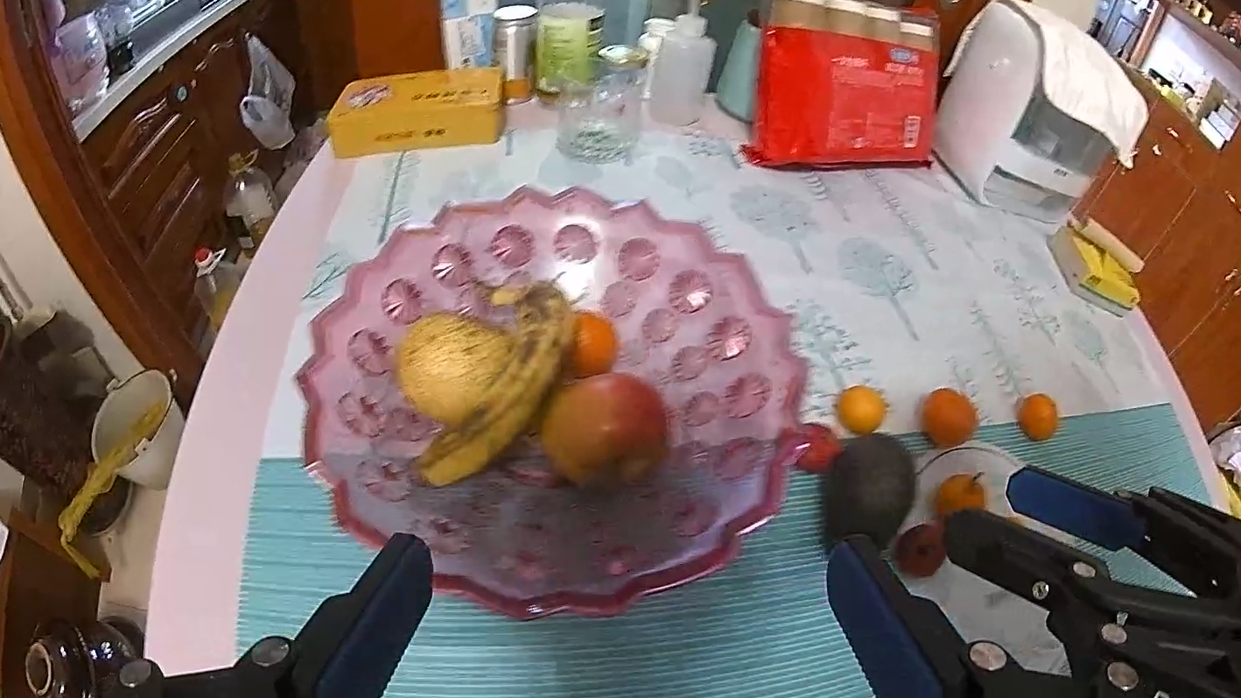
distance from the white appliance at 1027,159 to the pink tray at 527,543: 726 mm
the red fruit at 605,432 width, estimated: 66 mm
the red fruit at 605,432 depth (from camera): 263 mm
